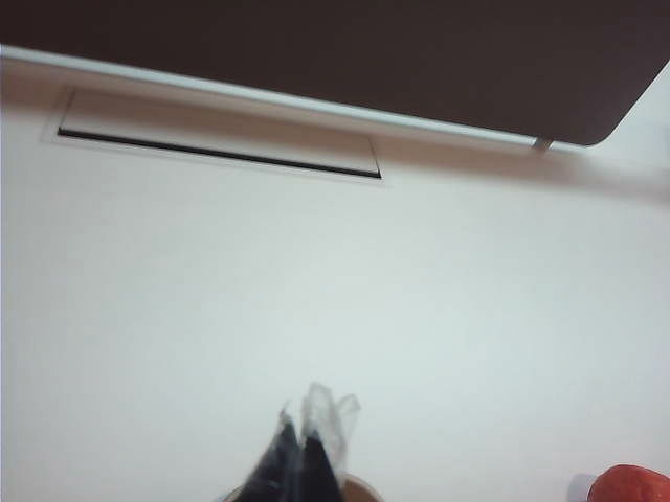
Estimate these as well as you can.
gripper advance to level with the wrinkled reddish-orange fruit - 16 cm.
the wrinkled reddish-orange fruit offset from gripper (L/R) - Right 21 cm.
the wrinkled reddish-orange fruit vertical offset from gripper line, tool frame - Down 24 cm.
